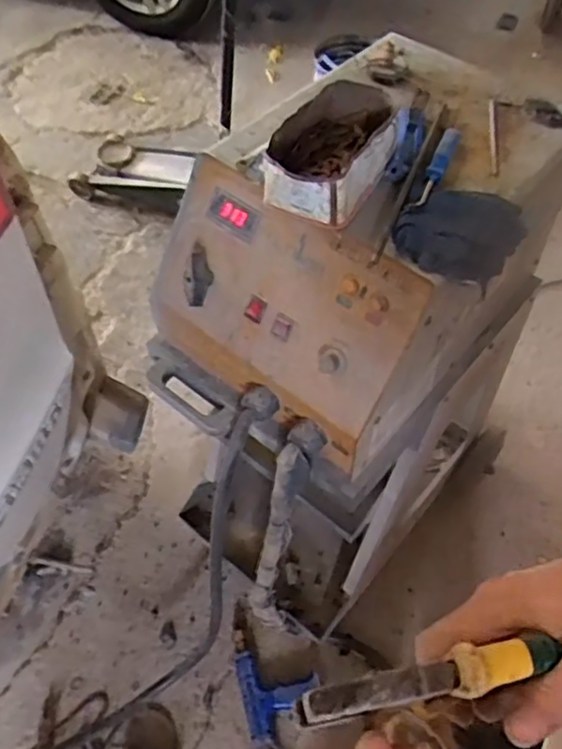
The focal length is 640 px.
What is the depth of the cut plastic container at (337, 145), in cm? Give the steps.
Edge pixels: (338, 81), (338, 228)
Actual size ≈ 16.7 cm
Size in the image = 228 - 81 = 147 px
Distance from the camera = focal length * actual size / size in the image = 640 * 16.7 / 147 = 72.7 cm
